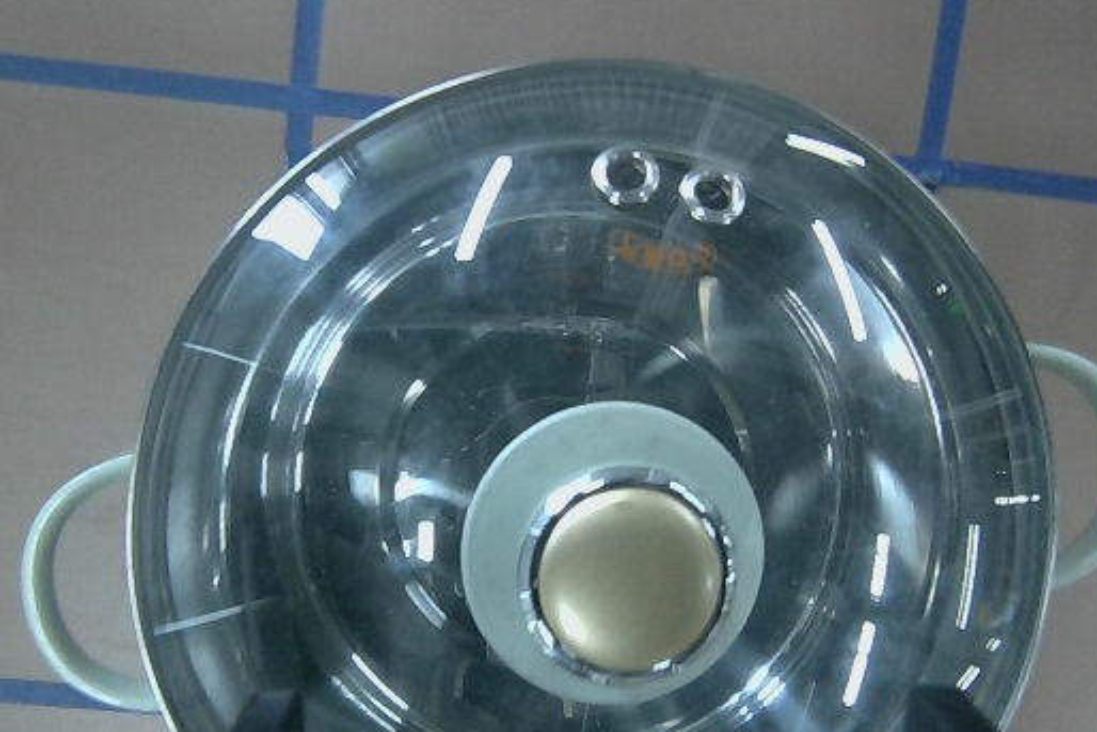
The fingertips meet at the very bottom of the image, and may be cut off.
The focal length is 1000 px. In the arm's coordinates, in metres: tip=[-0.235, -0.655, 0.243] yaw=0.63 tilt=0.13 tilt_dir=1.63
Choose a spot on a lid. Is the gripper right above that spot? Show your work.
Lid: pixel (594, 442)
Where the gripper would land: (576, 648)
Error right in the picture: about 0.006 m
Error up in the picture: about 0.041 m
Picture right, in the arm's axes = (cos(yaw), sin(yaw)) = (cos(0.63), sin(0.63)) = (0.808, 0.589)
Picture up, in the arm's axes = (-sin(yaw), cos(yaw)) = (-0.589, 0.808)
Move = error right * picture right + error up * picture up = 0.006 * (0.808, 0.589) + 0.041 * (-0.589, 0.808) = (-0.019, 0.037) m
Target = tip + move = (-0.235, -0.655) + (-0.019, 0.037) = (-0.254, -0.618) m
Distance to move = sqrt((-0.019)^2 + 0.037^2) = 0.042 m
Lined up (within 0.02 m)? 0.042 >= 0.02, so no
